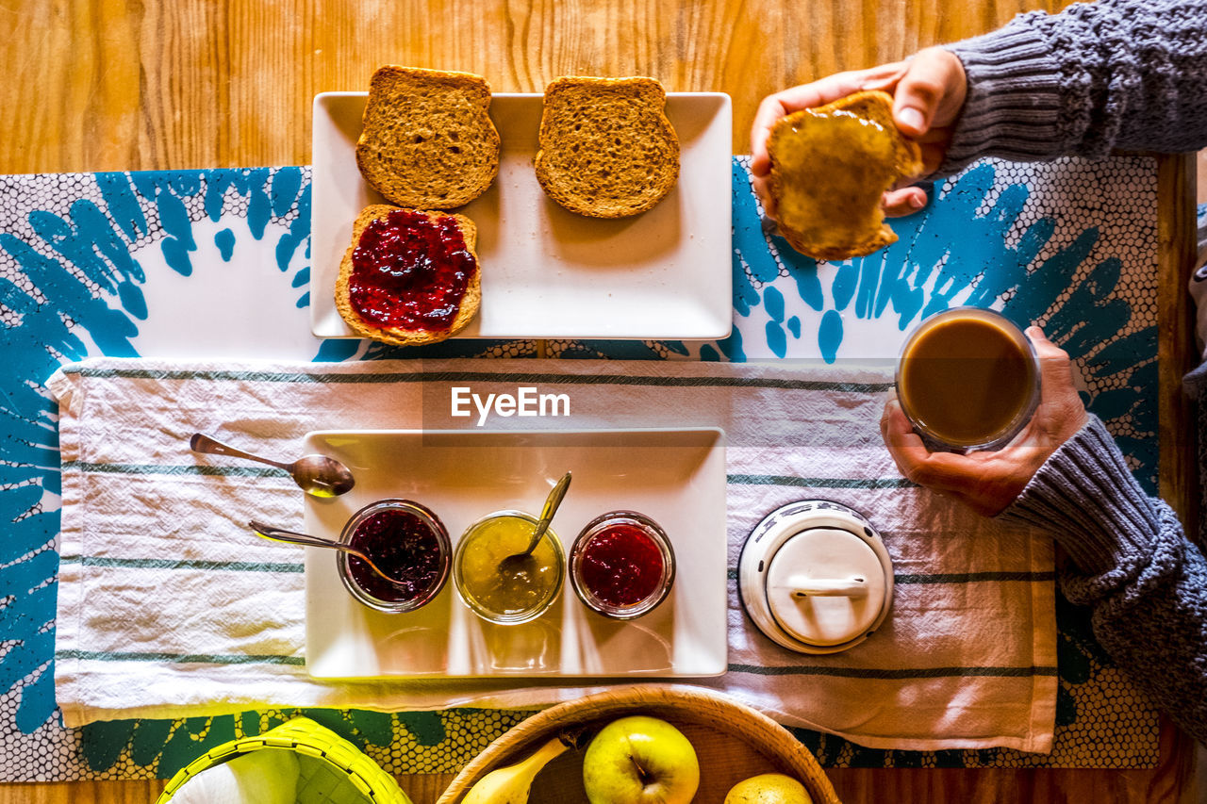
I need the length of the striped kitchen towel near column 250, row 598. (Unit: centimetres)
67.3 centimeters
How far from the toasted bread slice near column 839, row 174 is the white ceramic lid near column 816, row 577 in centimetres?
25.8 centimeters
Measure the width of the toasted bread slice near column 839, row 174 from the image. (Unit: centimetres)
9.6 centimeters
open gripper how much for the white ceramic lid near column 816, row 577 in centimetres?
10.4 centimeters
